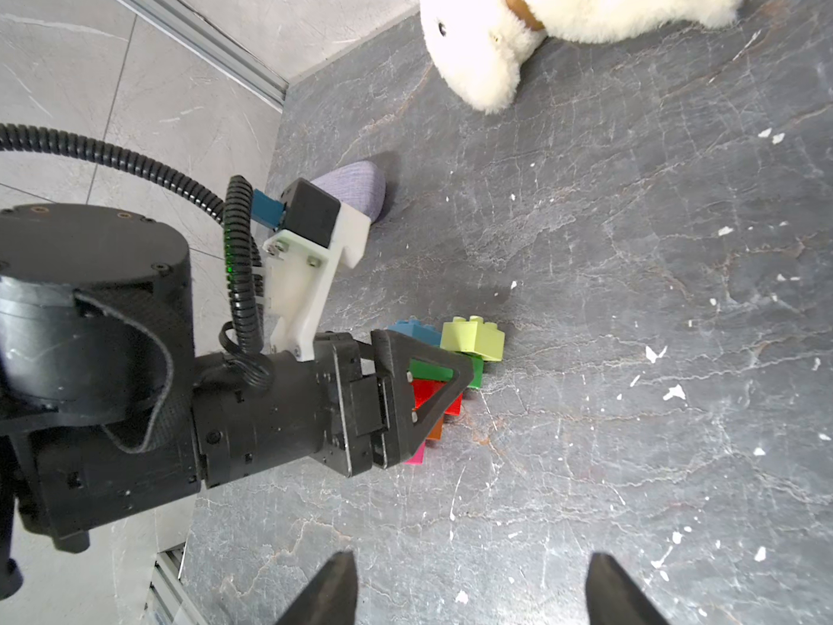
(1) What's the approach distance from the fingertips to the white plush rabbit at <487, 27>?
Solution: Close to 11.2 inches.
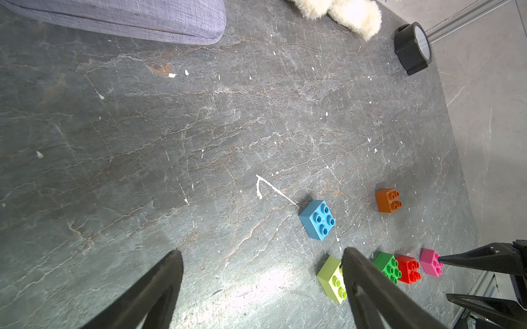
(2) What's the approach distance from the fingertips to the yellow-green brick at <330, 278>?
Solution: Close to 2.7 inches.
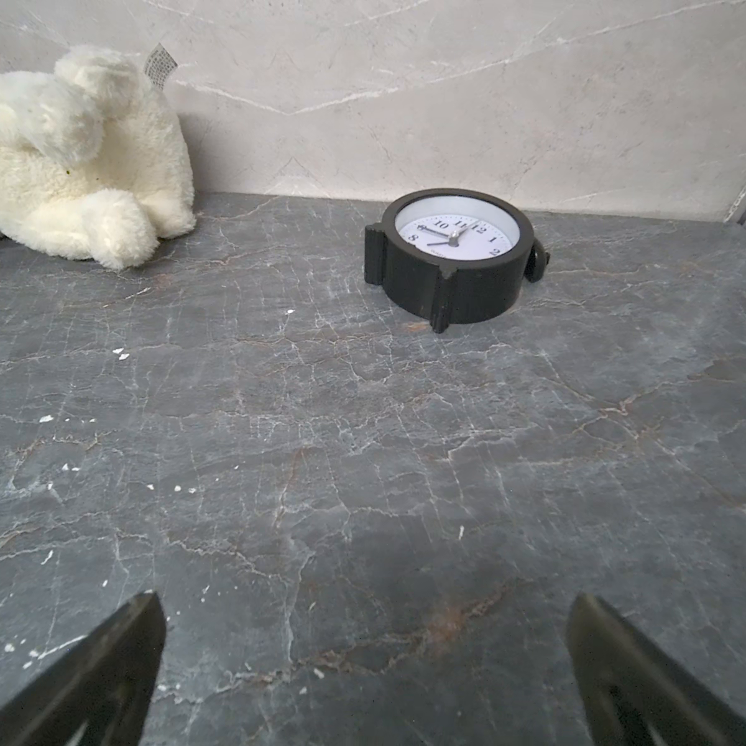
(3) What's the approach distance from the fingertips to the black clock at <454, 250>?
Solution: Close to 8.9 inches.
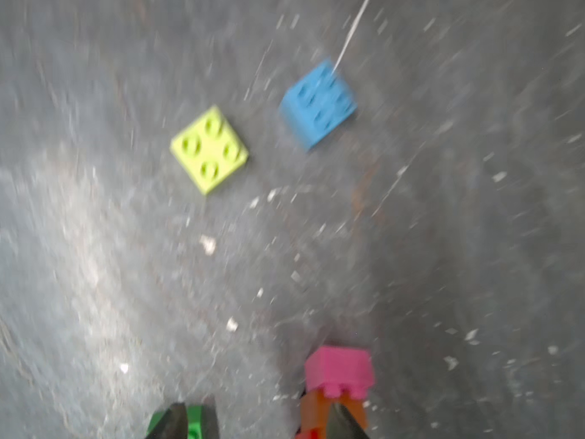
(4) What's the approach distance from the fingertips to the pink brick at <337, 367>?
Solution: Close to 2.4 inches.
